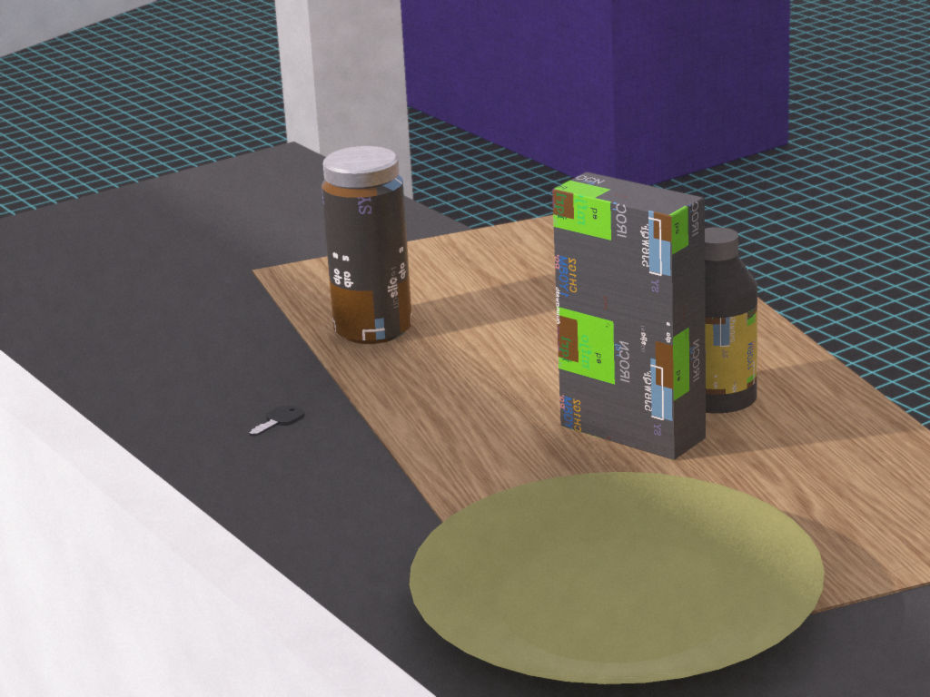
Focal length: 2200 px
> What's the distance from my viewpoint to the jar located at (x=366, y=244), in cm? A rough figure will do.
165 cm
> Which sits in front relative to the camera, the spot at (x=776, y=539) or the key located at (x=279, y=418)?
the spot at (x=776, y=539)
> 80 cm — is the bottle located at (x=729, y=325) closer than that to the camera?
no
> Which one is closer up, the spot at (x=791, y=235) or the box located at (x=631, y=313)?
the box located at (x=631, y=313)
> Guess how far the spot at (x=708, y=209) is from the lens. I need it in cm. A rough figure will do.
427 cm
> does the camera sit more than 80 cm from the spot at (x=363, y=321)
yes
